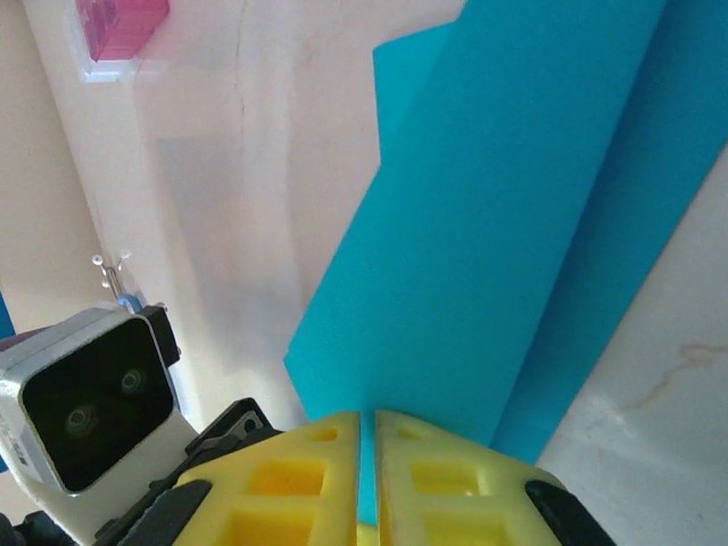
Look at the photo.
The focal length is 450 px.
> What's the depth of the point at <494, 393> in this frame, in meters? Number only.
0.082
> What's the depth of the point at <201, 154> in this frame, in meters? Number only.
0.223
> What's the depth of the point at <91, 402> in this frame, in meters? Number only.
0.132
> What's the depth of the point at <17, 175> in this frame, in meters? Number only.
0.604
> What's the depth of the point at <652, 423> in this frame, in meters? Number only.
0.081
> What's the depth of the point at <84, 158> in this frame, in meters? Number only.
0.536
